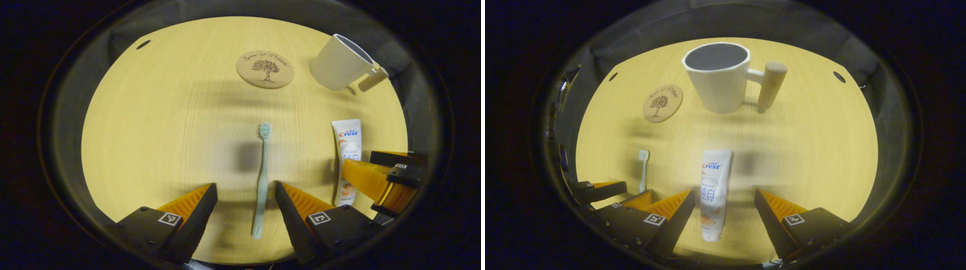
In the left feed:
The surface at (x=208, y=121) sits 14 cm from the camera.
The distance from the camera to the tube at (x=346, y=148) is 11 cm.
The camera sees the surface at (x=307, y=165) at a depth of 13 cm.
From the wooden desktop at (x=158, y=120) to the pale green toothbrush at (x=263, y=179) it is 15 cm.
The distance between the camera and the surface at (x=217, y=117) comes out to 14 cm.
